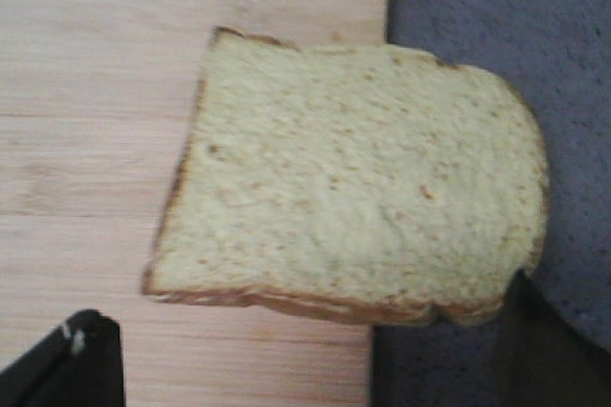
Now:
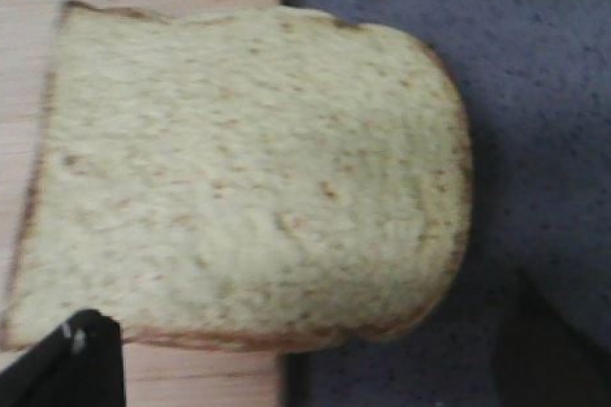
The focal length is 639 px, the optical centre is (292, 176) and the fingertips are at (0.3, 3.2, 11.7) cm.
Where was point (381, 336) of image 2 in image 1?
[466, 316]
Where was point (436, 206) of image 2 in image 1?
[517, 214]
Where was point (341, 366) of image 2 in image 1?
[418, 354]
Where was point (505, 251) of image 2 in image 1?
[567, 270]
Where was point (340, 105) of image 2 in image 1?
[439, 126]
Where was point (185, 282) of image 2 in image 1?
[302, 254]
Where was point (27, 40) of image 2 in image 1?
[175, 58]
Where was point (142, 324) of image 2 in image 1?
[265, 284]
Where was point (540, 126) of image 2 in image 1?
[600, 169]
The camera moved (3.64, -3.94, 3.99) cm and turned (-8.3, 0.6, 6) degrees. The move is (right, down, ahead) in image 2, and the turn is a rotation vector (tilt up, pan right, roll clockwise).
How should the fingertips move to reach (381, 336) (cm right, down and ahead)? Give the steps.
Match in image 1: (466, 316)
Lens distortion: small
Corrected for the turn = (466, 316) rotated by (8.3, -0.6, -6) degrees = (464, 203)
Parallax in y = 203 - 336 = -133 px
Pixels from centre = 203 - 176 = 27 px
Depth = (focal length * move down - pixels from centre * move ahead) / parallax = (639 * (-3.94) - 27 * 3.99) / (-133) = (-2517.66 - 107.73) / (-133) = -2625.39 / (-133) = 19.7 cm
Right of the camera = (x - centre x) * depth / focal length = (381 - 292) * 19.7 / 639 = 2.7 cm
Down from the camera = (y - centre y) * depth / focal length = (336 - 176) * 19.7 / 639 = 4.9 cm
From the fingertips = (right, down, depth) - fingertips = (2.7, 4.9, 19.7) - (0.3, 3.2, 11.7) = (2.4, 1.7, 8.0) cm
Would closing now pinch that exact spot? no
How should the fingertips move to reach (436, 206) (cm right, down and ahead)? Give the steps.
Match in image 1: (517, 214)
Lens distortion: small
Corrected for the turn = (517, 214) rotated by (8.3, -0.6, -6) degrees = (508, 98)
Parallax in y = 98 - 206 = -108 px
Pixels from centre = 98 - 176 = -78 px
Depth = (focal length * move down - pixels from centre * move ahead) / parallax = (639 * (-3.94) - (-78) * 3.99) / (-108) = (-2517.66 - (-311.22)) / (-108) = -2206.44 / (-108) = 20.4 cm
Right of the camera = (x - centre x) * depth / focal length = (436 - 292) * 20.4 / 639 = 4.6 cm
Down from the camera = (y - centre y) * depth / focal length = (206 - 176) * 20.4 / 639 = 1.0 cm
From the fingertips = (right, down, depth) - fingertips = (4.6, 1.0, 20.4) - (0.3, 3.2, 11.7) = (4.3, -2.2, 8.7) cm
Would closing now pinch that exact spot? no
